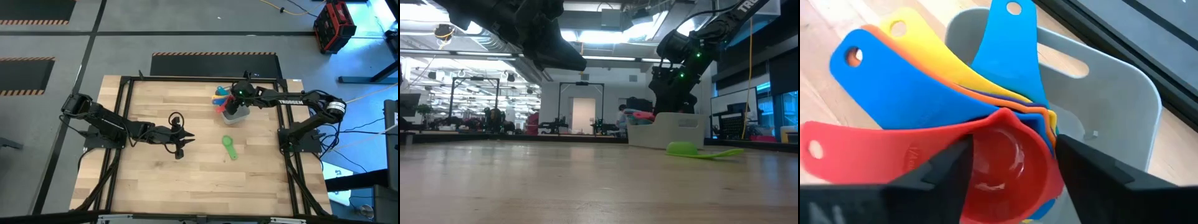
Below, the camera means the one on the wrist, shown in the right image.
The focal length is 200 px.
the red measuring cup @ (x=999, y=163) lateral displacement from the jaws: Left: 1 centimeter
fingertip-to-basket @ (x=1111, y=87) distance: 8 centimeters
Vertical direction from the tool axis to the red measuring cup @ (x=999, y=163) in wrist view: Down
